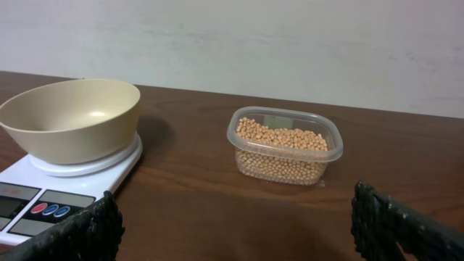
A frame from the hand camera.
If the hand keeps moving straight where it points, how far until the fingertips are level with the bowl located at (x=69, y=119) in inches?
10.8 inches

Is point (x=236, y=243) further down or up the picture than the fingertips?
down

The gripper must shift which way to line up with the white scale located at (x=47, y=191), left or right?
left

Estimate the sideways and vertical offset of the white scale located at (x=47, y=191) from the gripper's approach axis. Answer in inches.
left 8.8 inches, down 4.5 inches

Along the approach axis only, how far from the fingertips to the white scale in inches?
6.0 inches

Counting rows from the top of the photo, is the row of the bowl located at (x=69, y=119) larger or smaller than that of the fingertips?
smaller

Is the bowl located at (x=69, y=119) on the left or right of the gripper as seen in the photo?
left

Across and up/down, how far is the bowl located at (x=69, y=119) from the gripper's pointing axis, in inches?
left 10.2 inches, down 2.8 inches

